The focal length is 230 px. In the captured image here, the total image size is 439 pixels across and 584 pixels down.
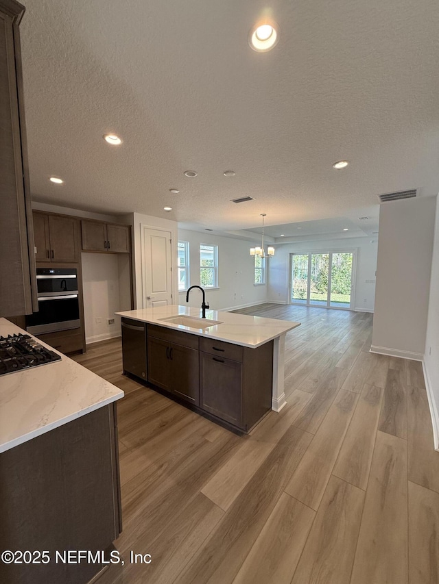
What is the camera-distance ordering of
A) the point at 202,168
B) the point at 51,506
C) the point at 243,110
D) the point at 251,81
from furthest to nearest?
the point at 202,168, the point at 243,110, the point at 251,81, the point at 51,506

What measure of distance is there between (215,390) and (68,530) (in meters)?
1.32

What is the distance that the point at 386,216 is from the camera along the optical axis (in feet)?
12.6

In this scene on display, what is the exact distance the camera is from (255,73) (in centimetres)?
132

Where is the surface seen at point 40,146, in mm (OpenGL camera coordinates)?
(-1619, 1319, -2100)

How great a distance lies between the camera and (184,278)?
6422 mm

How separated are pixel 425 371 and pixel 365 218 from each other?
3197mm

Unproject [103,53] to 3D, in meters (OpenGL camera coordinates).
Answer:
(-0.60, 1.24, -1.21)

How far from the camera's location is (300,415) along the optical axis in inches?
91.2

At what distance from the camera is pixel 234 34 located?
43.5 inches

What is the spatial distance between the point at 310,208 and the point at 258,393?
133 inches

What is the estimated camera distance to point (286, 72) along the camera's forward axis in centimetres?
131

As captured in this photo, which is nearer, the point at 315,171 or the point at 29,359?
the point at 29,359

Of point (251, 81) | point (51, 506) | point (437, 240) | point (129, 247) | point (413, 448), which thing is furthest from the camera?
point (129, 247)

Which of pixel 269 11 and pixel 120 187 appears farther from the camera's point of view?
pixel 120 187

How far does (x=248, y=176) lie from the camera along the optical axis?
9.12ft

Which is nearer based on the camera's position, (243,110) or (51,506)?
(51,506)

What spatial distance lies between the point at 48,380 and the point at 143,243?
3843mm

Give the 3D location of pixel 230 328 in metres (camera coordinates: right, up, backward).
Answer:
(0.11, -0.36, -2.29)

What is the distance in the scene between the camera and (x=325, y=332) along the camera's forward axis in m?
5.40

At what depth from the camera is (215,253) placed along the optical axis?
739 centimetres

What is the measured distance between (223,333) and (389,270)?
11.0 ft

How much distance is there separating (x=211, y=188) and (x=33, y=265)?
2722 mm
